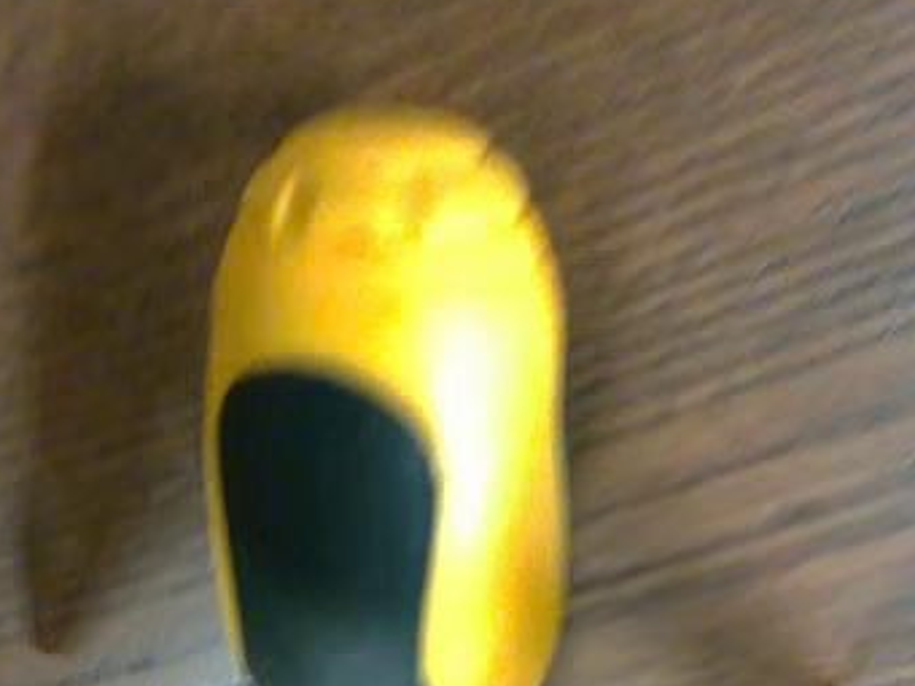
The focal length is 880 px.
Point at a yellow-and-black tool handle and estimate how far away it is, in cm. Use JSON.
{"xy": [386, 316], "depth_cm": 5.8}
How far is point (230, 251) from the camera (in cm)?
6.3
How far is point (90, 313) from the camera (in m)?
0.091
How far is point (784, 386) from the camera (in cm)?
8.4
